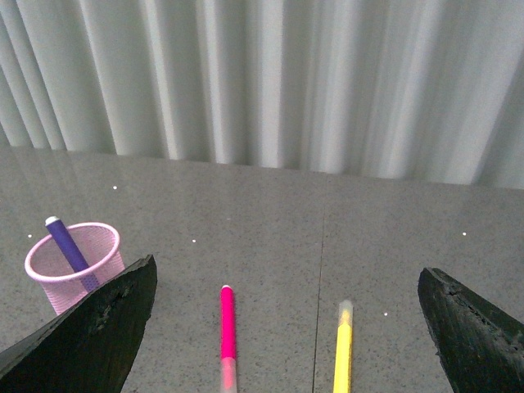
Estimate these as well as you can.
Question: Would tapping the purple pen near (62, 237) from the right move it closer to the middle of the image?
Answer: no

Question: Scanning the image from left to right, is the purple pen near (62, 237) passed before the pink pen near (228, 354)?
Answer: yes

